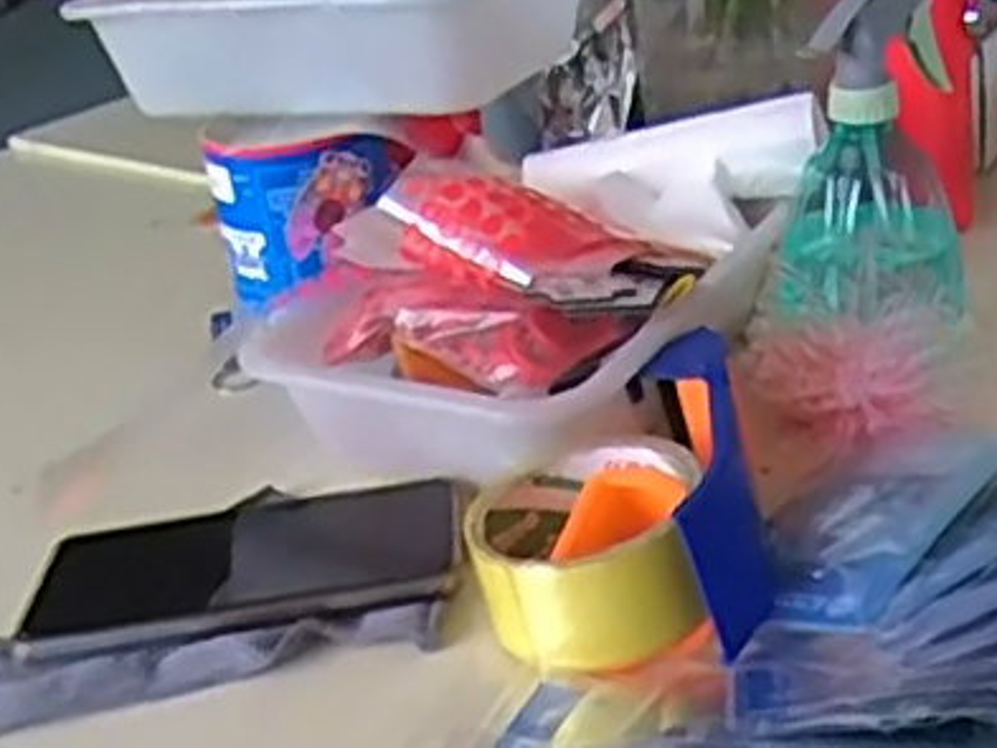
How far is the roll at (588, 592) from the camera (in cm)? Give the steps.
Endpoints: (467, 555), (688, 555)
True size ≈ 8.0 cm
Size in the image = 688 − 467 = 221 px
Focal length ≈ 1440 px
Depth = focal length × true size ÷ size in the image = 1440 × 8.0 ÷ 221 = 52.1 cm
